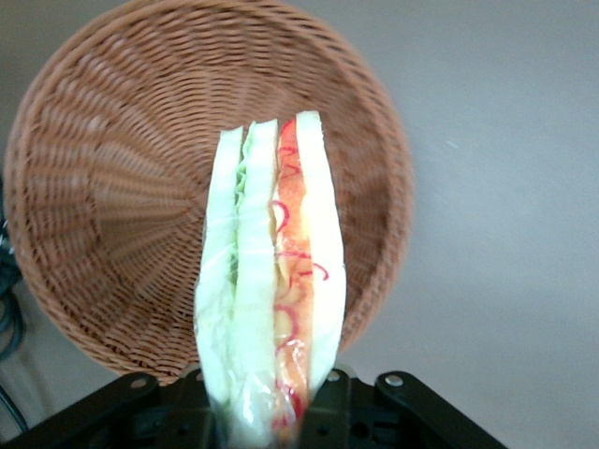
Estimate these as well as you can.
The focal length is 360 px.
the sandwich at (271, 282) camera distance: 11.1 cm.
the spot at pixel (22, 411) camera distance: 33.5 cm.
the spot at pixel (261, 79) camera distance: 28.7 cm.
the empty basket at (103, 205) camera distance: 30.0 cm.
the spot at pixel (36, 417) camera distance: 33.6 cm.
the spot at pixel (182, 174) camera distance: 29.4 cm.
